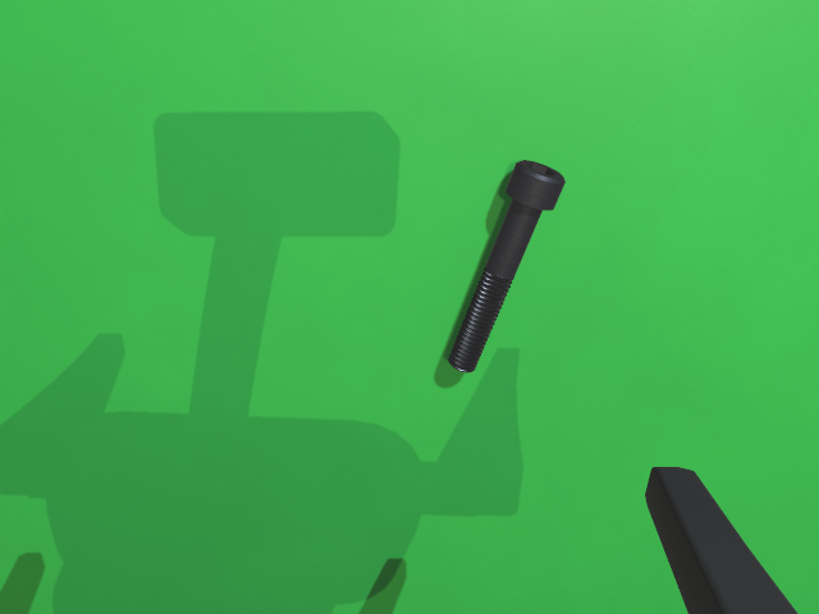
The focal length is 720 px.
Along the line the hand is pointing, how far ahead of the fingertips does the bolt lie? In cm, please. Reply in plain English. Around 7.7 cm forward.
After going 4 cm forward, am I still short of the surface at (736,111)? Yes.
how much do we shift the wrist sideways to center the fingers on the bolt
In cm, please. Reply in plain English. Best guess: 3.6 cm to the right.
Please estimate how far the surface at (454,447) lies ahead of the gripper tips along its pointing axis. In cm, please. Reply in plain English. Something like 8.6 cm.
For alignment with the surface at (736,111), what lateral step should the arm take? In cm, please. Reply in plain English. 8.8 cm to the right, roughly.
Shift the hand to face the surface at (769,215): how much over and up or down? In cm, please. Reply in plain English. The move is 10.2 cm to the right and 0.8 cm up.
how far ahead of the gripper tips is the surface at (769,215) along its axis
In cm, please. Reply in plain English. Still 8.4 cm.
Give the lateral move that would center the gripper on the surface at (454,447). In cm, please. Reply in plain English. Approximately 2.6 cm to the right.
